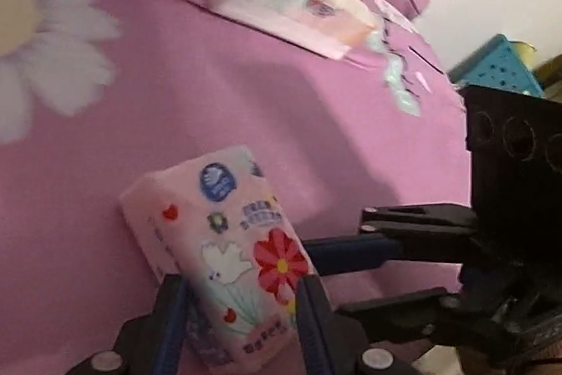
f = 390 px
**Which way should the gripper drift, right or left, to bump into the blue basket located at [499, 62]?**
right

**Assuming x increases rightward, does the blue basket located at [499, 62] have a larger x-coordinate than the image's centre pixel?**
yes

